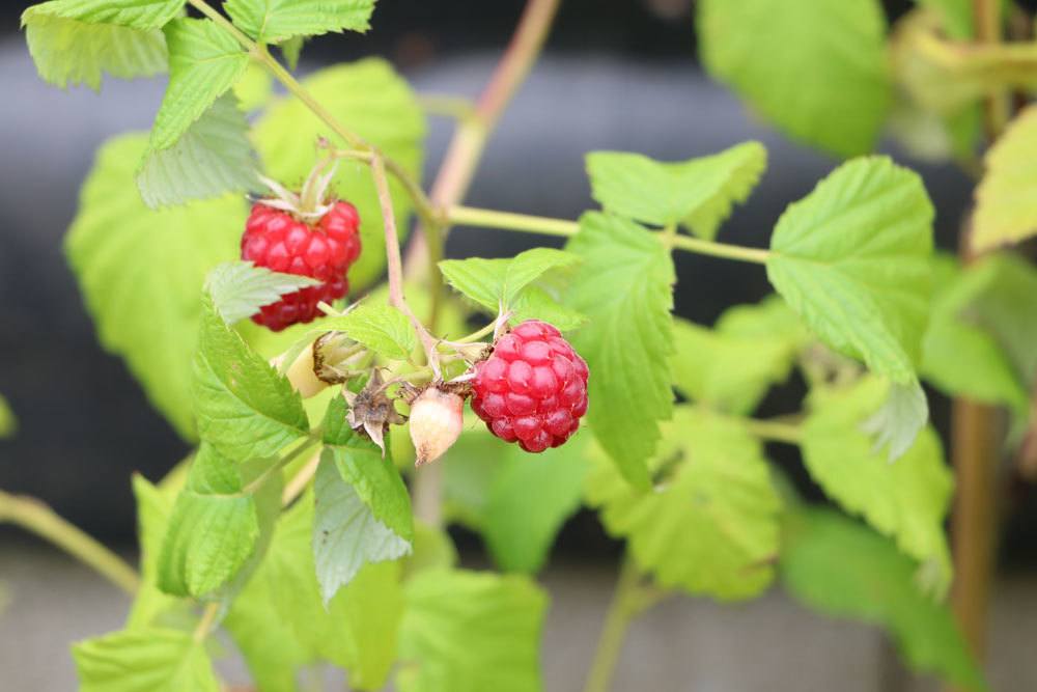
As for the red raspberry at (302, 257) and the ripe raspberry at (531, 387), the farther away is the red raspberry.
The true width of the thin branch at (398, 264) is 0.2 cm.
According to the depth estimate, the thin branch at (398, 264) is 24.0 cm from the camera.
